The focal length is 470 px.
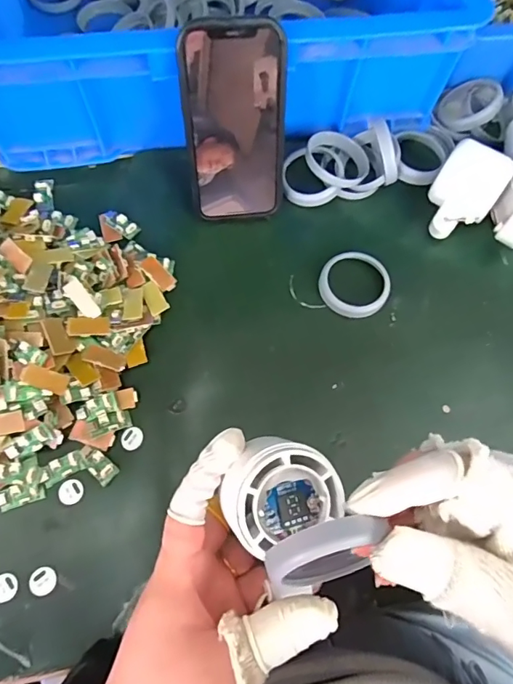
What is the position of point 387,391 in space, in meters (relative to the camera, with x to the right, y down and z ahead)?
(0.104, 0.039, 0.378)

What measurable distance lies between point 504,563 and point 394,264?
0.920 ft

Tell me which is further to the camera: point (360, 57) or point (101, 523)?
point (360, 57)

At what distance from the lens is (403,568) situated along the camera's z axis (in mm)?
192

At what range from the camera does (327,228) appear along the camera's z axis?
1.445 feet

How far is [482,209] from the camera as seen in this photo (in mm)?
408

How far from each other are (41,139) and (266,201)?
0.21 metres

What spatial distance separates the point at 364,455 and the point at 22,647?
0.846ft

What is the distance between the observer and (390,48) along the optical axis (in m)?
0.38

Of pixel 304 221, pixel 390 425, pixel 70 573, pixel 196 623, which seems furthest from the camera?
pixel 304 221

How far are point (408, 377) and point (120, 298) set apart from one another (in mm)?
242

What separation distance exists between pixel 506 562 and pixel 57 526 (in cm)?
28.0

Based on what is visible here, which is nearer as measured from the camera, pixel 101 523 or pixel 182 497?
pixel 182 497

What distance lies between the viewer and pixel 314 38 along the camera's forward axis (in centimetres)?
35.8

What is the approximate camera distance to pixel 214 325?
0.39 metres

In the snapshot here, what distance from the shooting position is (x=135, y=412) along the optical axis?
0.36 meters

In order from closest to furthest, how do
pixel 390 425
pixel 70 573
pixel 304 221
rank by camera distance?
pixel 70 573 → pixel 390 425 → pixel 304 221

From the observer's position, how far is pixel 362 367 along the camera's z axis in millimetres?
382

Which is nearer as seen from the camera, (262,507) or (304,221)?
(262,507)

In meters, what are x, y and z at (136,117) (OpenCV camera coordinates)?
(-0.106, -0.199, 0.421)

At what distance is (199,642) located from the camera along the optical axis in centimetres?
22.0

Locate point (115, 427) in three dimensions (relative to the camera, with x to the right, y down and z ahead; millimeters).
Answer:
(-104, 63, 352)

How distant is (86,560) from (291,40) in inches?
15.67
